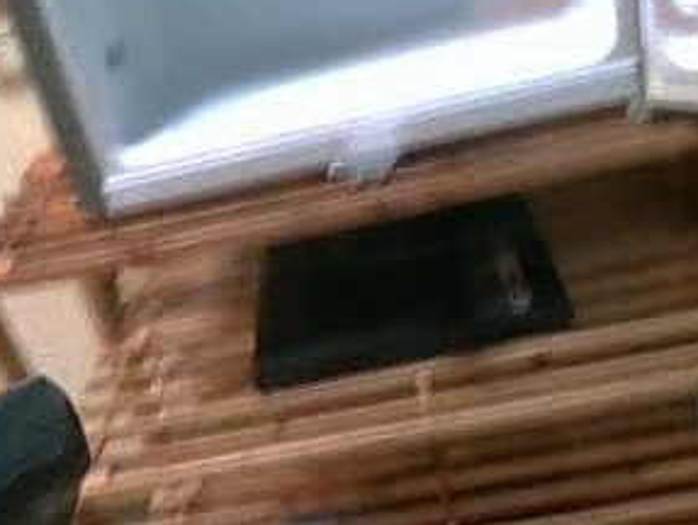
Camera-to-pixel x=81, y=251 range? Approximately 26.1 inches
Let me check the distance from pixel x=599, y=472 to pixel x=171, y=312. Approximately 16.9 inches
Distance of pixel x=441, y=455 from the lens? Approximately 36.3 inches
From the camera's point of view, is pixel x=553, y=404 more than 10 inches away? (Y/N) Y
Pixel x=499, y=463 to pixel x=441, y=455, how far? Approximately 2.2 inches
